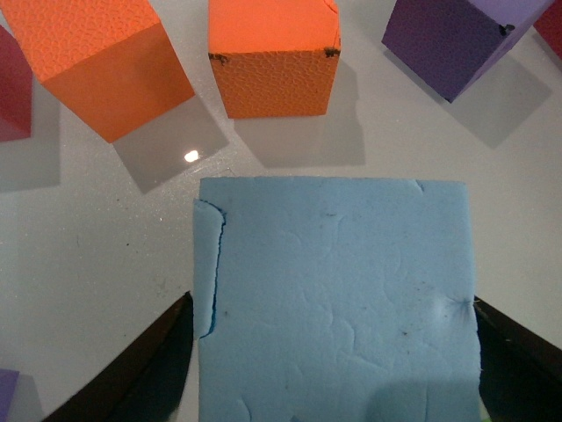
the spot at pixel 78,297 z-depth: 20 cm
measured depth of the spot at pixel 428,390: 7 cm
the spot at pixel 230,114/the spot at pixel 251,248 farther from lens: the spot at pixel 230,114
